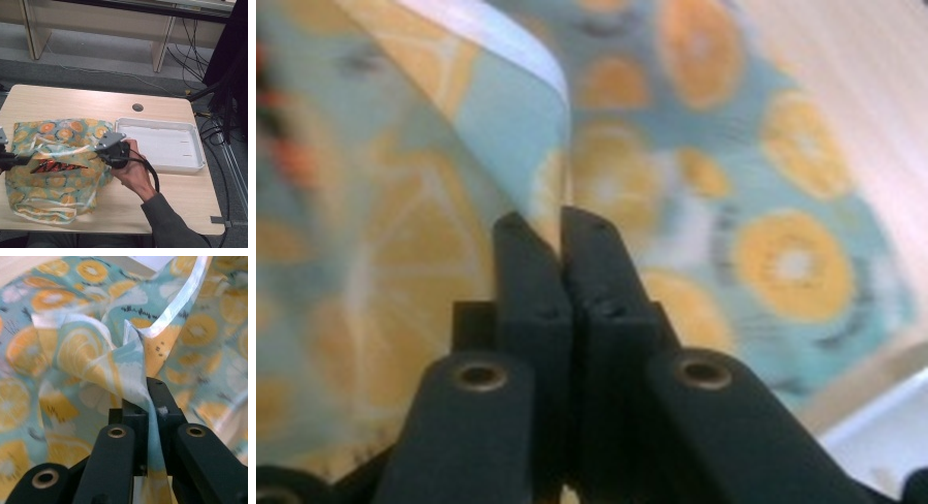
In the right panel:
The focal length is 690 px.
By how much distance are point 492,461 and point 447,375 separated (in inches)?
0.54

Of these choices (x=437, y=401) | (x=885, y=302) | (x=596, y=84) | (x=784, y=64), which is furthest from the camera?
(x=784, y=64)

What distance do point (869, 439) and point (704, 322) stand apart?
8.0 centimetres

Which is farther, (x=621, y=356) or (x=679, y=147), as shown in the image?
(x=679, y=147)

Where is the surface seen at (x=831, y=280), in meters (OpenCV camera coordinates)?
(0.095, 0.011, 0.297)

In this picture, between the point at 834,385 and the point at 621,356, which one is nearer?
the point at 621,356

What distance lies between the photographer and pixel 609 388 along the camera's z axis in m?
0.081

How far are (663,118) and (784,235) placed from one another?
0.224 feet

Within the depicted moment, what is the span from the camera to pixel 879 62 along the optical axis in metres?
0.404

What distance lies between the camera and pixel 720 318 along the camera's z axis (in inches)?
10.60

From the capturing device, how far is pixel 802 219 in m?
0.298

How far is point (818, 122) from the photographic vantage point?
32.5cm

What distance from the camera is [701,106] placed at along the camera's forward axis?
0.930 ft

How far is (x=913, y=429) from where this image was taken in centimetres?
29.6

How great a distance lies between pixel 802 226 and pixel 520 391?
24.8cm

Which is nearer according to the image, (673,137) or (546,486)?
(546,486)

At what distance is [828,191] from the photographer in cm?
31.2

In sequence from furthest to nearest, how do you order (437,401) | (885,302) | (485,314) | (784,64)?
1. (784,64)
2. (885,302)
3. (485,314)
4. (437,401)

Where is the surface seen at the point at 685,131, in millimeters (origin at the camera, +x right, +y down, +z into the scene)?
(36, -48, 281)

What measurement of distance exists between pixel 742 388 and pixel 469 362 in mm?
27

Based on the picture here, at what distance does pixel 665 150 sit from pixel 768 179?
4.7cm

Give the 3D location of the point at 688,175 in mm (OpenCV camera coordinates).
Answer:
(37, -30, 280)

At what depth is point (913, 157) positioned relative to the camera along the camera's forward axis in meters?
0.379
